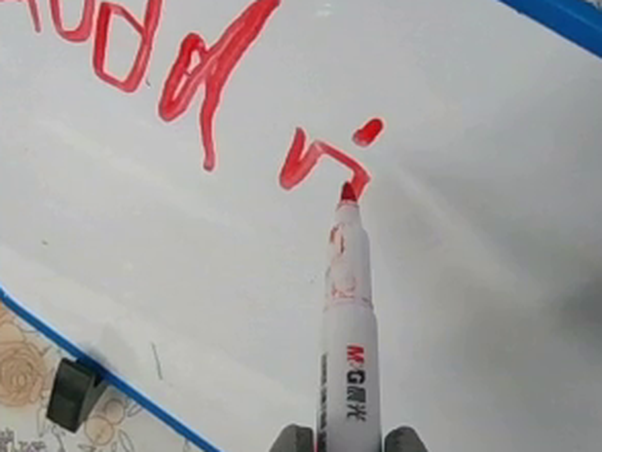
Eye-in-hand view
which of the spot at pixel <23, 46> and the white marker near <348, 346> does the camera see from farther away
spot at pixel <23, 46>

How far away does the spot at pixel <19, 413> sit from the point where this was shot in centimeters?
36.4

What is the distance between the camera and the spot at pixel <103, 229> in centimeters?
28.0

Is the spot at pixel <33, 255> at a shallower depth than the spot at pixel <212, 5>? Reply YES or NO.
NO.

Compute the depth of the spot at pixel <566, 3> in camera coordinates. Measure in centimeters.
15.6

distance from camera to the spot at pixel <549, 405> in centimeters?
20.5

